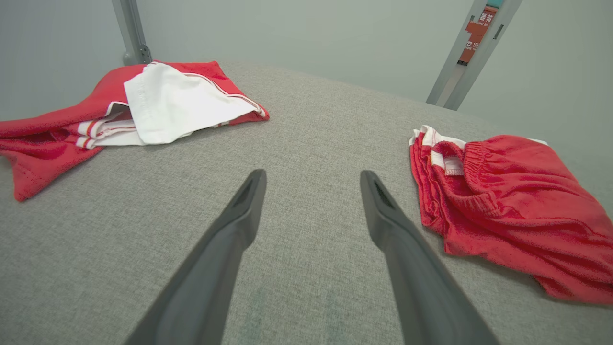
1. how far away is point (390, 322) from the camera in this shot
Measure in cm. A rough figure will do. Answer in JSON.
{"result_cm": 15}
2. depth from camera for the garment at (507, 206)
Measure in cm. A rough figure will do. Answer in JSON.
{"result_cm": 17}
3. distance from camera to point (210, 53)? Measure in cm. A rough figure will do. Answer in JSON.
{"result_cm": 76}
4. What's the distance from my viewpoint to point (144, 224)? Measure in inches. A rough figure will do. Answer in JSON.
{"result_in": 7}
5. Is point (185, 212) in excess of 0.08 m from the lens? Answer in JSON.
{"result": true}
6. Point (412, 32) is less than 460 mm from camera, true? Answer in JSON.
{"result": false}
